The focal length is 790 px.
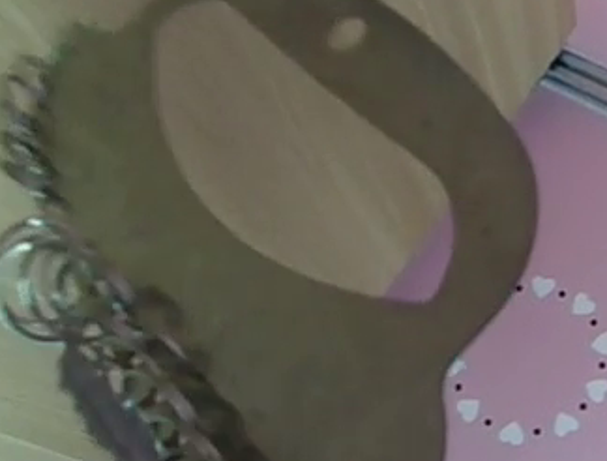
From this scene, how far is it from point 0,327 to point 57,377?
0.064 meters

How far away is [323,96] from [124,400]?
1.358ft

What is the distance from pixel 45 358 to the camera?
431 millimetres

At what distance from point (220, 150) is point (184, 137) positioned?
0.033m

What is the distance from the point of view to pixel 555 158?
80.9 cm

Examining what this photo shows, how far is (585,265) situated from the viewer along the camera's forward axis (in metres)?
0.750

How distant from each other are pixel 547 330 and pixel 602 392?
0.083 meters

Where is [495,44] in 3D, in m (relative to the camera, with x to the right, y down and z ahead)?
(0.165, -0.161, 0.655)

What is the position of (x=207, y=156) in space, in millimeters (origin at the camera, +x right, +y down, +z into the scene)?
(-56, -42, 456)

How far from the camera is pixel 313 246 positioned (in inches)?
23.40

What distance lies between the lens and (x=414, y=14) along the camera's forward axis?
1.781 feet

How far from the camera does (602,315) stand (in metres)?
0.723

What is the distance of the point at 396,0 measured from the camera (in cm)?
51.7

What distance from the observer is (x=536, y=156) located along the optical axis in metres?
0.819

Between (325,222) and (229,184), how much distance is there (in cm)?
12.6

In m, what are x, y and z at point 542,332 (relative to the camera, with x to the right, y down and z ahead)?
(0.230, 0.101, 0.736)

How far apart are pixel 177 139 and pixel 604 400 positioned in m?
0.483

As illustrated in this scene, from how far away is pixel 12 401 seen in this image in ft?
1.388
